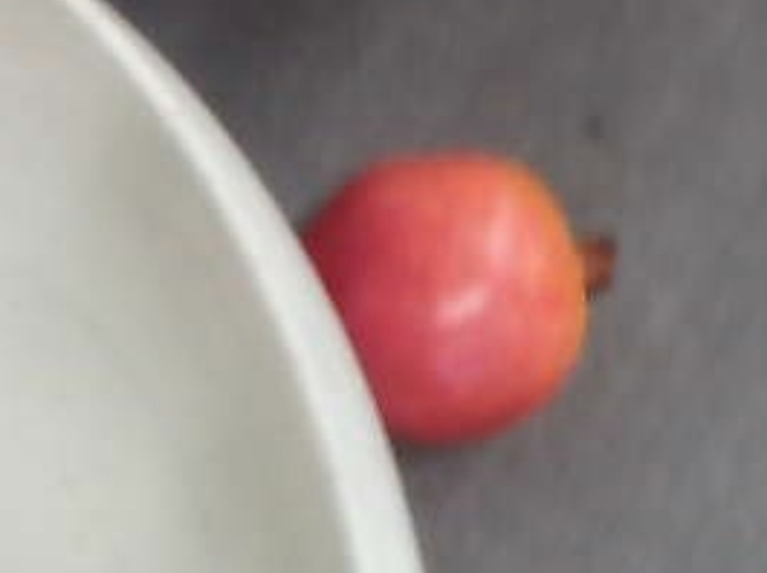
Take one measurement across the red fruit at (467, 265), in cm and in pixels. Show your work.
Actual size ≈ 7.3 cm
Endpoints: (417, 154), (533, 410)
Apparent size = √((533 - 417)² + (410 - 154)²) = 281 px
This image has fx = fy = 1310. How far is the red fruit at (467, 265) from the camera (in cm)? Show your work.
Depth = focal length × actual size / apparent size = 1310 × 7.3 / 281 = 34.0 cm
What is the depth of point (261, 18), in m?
0.419
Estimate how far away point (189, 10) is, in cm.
42.1
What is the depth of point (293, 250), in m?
0.115
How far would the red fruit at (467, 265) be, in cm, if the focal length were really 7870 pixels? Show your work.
Depth = focal length × actual size / apparent size = 7870 × 7.3 / 281 = 204.5 cm
